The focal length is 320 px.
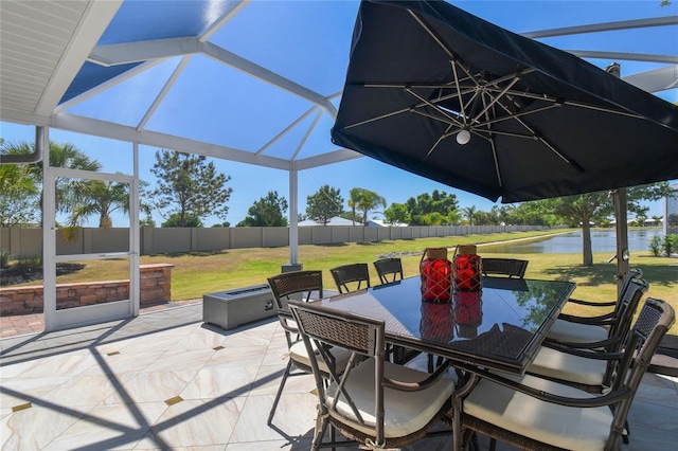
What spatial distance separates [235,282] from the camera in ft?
28.6

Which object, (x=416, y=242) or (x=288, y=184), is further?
(x=416, y=242)

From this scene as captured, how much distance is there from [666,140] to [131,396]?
401 centimetres

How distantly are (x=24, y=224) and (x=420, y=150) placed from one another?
620cm

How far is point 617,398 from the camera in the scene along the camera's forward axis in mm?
1141

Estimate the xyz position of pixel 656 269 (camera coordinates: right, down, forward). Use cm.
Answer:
(348, 48, 348)

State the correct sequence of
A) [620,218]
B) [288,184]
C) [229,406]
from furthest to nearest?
1. [288,184]
2. [620,218]
3. [229,406]

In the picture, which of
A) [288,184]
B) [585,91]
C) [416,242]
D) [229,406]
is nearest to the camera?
[585,91]

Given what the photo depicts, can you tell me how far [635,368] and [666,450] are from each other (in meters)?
1.27

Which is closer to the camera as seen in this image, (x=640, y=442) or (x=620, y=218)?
(x=640, y=442)

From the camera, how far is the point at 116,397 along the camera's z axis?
241cm

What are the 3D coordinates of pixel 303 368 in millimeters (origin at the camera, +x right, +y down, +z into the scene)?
(-220, 889, 1964)

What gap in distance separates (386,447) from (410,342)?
407 millimetres

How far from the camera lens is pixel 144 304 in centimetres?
533

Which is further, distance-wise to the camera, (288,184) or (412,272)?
(412,272)

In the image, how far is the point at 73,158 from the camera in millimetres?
4188

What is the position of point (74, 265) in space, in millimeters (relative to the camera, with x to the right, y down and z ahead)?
(-3415, 513, 4098)

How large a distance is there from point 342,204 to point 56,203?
23132 mm

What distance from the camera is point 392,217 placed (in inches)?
906

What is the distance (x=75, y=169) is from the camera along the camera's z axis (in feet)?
13.6

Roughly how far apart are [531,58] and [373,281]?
7.21 metres

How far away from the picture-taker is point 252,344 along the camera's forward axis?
3.46 meters

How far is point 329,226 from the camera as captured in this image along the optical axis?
55.1ft
